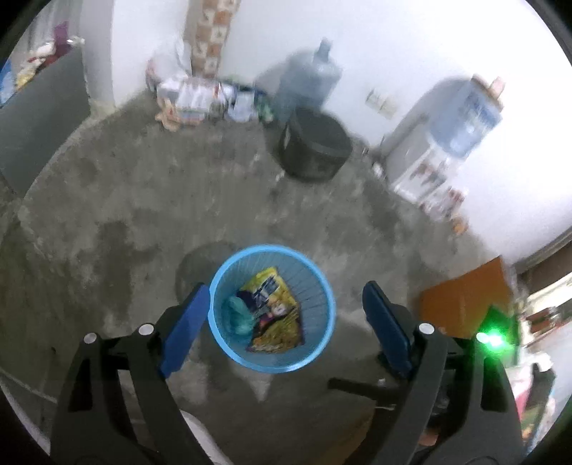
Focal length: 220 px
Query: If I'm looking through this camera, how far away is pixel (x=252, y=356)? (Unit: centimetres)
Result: 38.6 cm from the camera.
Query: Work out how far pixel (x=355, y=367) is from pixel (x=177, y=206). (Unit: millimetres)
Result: Around 772 mm, point to point.
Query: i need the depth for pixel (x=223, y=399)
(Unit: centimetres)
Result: 43.3 cm, roughly.
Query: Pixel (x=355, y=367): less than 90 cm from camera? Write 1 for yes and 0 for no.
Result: 1
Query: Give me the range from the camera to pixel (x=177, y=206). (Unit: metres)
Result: It's roughly 0.638 m from the lens.
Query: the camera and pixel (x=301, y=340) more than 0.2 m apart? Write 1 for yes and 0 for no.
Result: 1
